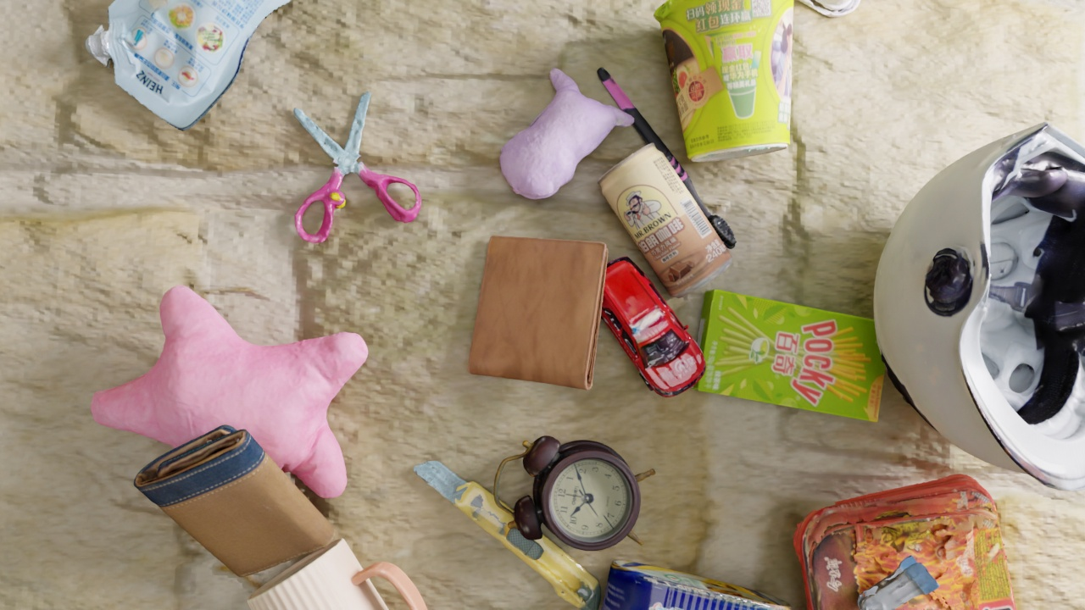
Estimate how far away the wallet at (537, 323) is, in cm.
61.1
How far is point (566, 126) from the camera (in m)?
0.611
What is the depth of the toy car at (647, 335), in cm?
61.8
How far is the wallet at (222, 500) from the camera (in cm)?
54.6
